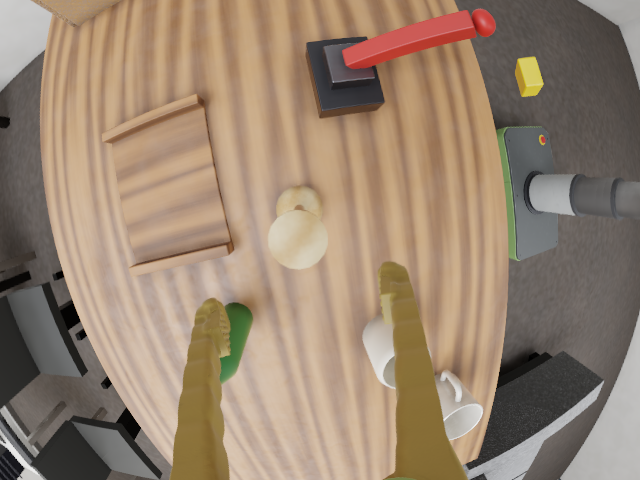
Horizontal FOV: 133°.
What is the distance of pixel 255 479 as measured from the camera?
0.517 metres

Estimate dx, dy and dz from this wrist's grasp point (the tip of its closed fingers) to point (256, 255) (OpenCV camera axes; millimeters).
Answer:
(-85, -13, 240)

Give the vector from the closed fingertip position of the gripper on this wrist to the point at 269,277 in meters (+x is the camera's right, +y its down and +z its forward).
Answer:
(-0.066, 0.021, 0.248)

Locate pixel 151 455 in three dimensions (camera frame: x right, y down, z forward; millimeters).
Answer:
(-1311, 1676, 1386)

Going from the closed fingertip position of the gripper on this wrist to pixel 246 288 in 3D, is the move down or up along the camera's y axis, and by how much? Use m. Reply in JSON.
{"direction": "down", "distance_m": 0.040}

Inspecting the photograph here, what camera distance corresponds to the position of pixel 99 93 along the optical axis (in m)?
0.335

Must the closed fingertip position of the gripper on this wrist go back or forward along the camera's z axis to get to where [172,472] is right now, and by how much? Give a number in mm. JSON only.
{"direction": "back", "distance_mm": 124}

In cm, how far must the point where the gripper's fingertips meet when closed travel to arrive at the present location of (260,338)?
30.9

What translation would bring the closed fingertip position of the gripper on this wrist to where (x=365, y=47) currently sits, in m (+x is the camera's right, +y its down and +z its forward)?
(0.065, -0.262, 0.096)

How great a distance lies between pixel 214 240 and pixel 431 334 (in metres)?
0.408

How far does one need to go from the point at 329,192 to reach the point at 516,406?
1497mm

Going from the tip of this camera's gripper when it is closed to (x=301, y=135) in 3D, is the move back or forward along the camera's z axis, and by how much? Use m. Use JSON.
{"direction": "forward", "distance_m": 0.213}

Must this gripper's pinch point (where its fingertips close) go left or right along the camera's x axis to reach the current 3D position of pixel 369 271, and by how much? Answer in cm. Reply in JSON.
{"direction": "right", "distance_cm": 8.9}

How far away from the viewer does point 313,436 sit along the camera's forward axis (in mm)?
490

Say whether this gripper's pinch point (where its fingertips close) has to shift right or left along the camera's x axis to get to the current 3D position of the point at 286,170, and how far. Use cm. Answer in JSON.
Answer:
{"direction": "left", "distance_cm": 3.7}

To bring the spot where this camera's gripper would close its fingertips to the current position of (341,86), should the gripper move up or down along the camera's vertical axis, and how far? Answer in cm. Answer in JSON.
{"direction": "up", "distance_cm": 23.6}

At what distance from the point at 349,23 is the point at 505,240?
47.2 centimetres

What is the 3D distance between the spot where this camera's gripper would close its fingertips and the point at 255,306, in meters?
0.280

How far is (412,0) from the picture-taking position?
1.127 feet

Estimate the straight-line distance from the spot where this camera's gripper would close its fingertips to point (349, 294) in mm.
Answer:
273
